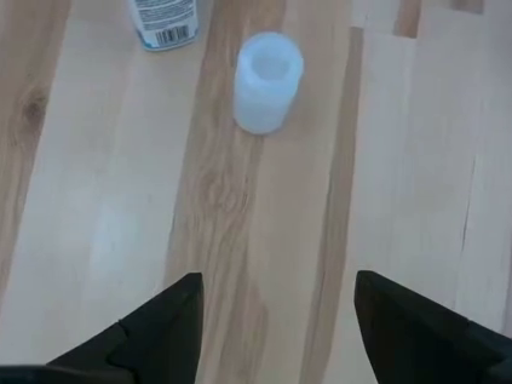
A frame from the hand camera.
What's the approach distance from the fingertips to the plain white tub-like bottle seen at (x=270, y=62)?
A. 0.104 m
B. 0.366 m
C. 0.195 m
A
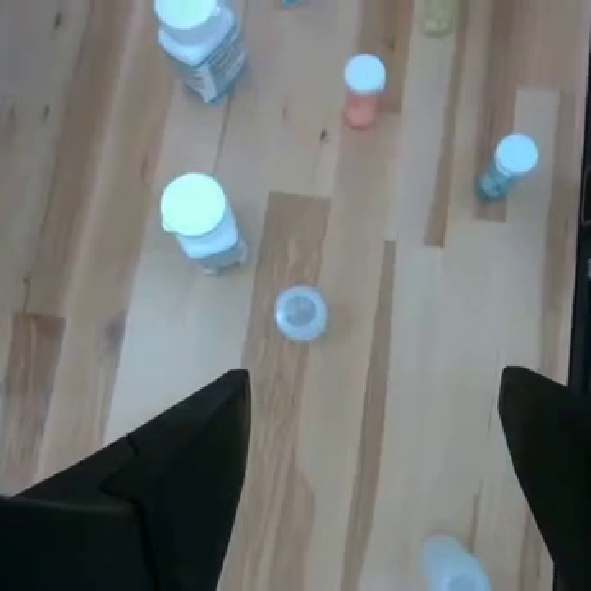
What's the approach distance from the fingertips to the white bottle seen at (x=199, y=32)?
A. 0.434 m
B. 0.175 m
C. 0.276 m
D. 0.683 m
C
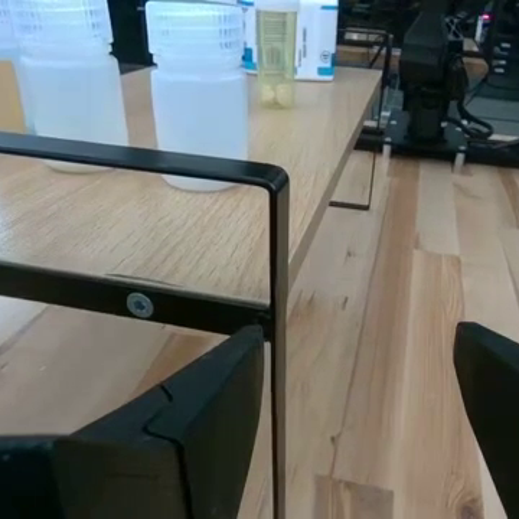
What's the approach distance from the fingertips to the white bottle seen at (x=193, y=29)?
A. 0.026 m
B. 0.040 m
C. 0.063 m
C
